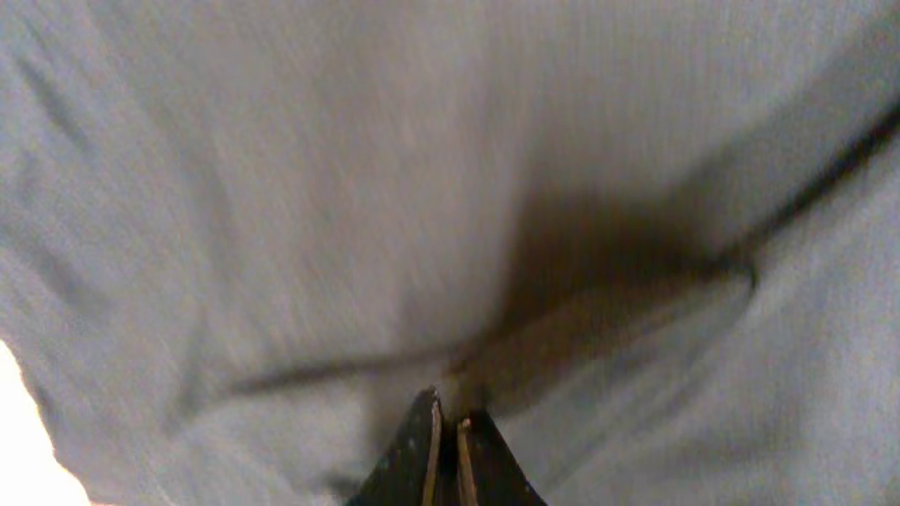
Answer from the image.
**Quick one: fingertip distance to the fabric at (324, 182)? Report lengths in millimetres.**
81 mm

